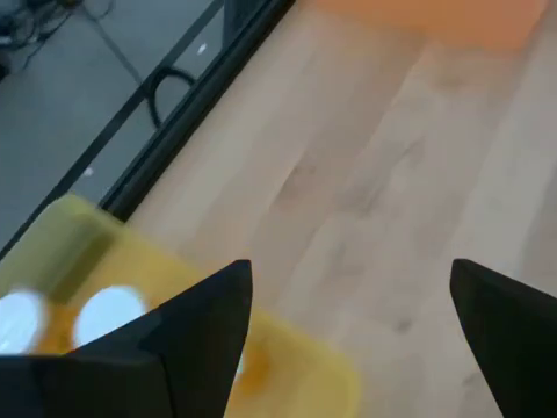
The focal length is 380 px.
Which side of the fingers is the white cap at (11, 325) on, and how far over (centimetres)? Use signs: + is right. -20
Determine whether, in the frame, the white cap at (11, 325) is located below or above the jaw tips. below
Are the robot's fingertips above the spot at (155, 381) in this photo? yes
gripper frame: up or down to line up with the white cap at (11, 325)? down
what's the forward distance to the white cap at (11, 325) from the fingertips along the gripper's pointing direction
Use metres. 0.10
